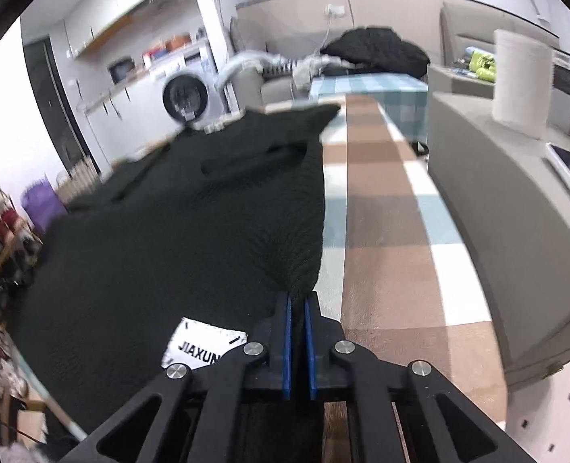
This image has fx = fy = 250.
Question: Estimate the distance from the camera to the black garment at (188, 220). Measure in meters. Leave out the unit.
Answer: 0.249

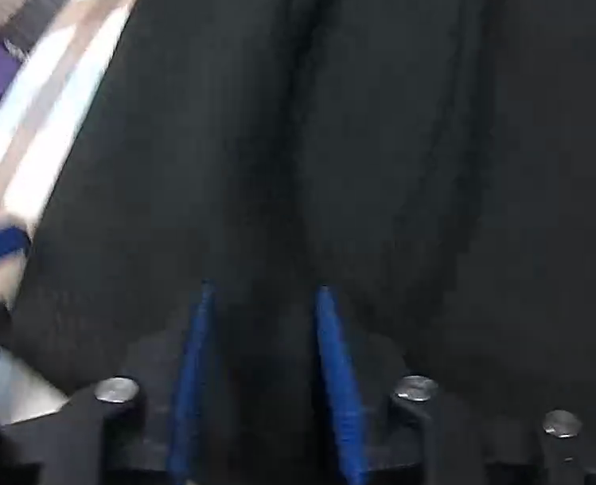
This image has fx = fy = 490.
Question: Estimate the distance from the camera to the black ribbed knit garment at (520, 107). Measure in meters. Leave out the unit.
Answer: 0.142

